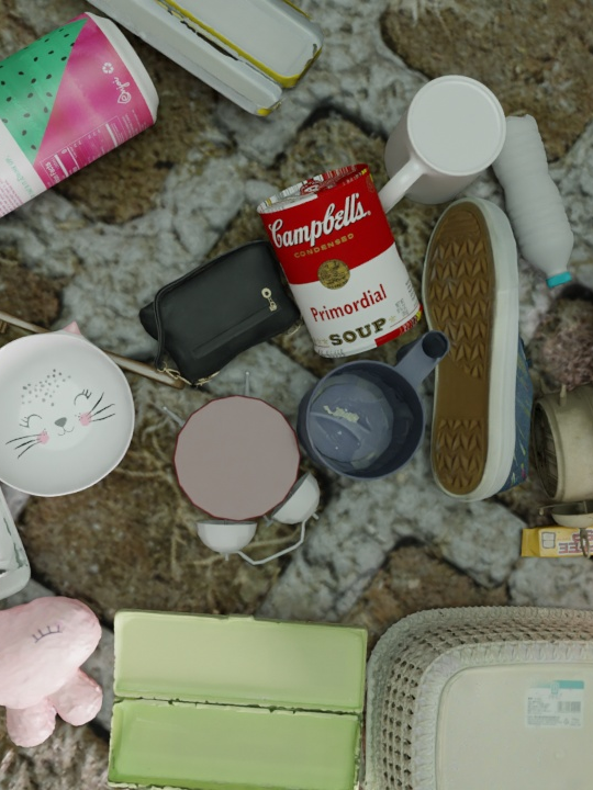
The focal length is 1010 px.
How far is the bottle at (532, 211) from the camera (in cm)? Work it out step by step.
Endpoints: (507, 117), (563, 285)
Physical size ≈ 14.1 cm
Size in the image = √((563 − 507)² + (285 − 117)²) = 177 px
Depth = focal length × physical size / size in the image = 1010 × 14.1 / 177 = 80.5 cm
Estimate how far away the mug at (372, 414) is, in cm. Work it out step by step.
Endpoints: (310, 458), (445, 337)
Physical size ≈ 13.4 cm
Size in the image = √((445 − 310)² + (458 − 337)²) = 181 px
Depth = focal length × physical size / size in the image = 1010 × 13.4 / 181 = 74.8 cm
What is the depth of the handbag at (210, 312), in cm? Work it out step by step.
Endpoints: (155, 361), (288, 286)
Physical size ≈ 11.4 cm
Size in the image = √((288 − 155)² + (361 − 286)²) = 153 px
Depth = focal length × physical size / size in the image = 1010 × 11.4 / 153 = 75.3 cm
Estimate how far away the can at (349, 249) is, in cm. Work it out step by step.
Endpoints: (307, 178), (373, 349)
Physical size ≈ 13.4 cm
Size in the image = √((373 − 307)² + (349 − 178)²) = 183 px
Depth = focal length × physical size / size in the image = 1010 × 13.4 / 183 = 74.0 cm
